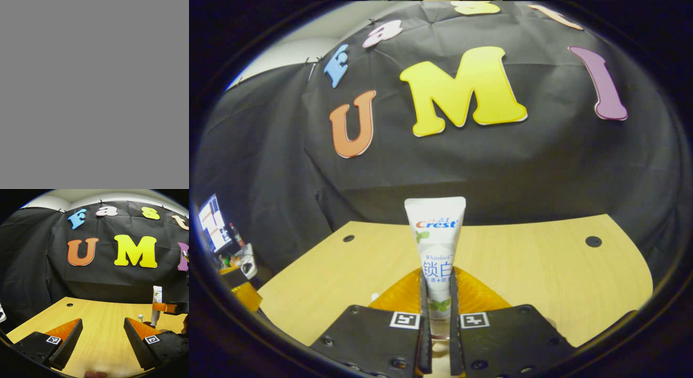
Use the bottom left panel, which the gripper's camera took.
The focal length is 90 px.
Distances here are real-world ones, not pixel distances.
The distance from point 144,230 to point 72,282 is 824 millimetres.
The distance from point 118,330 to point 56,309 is 420 millimetres.
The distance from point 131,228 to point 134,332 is 778 millimetres.
